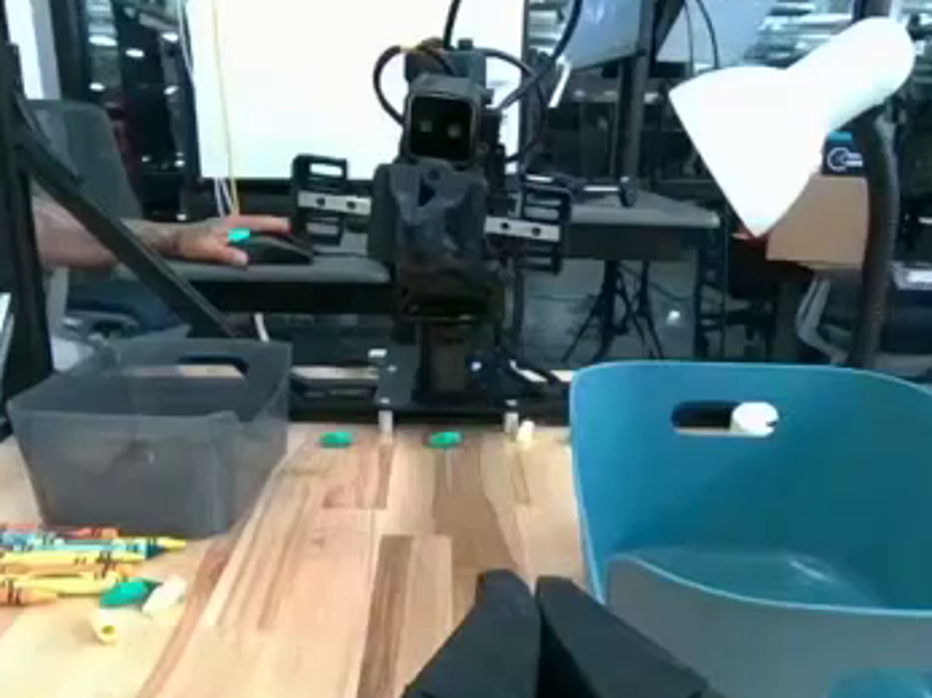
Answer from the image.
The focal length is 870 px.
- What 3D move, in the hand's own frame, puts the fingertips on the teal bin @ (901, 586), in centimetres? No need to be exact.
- Move 22cm right, 16cm down and 30cm forward.
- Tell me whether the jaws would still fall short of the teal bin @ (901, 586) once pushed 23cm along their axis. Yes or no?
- yes
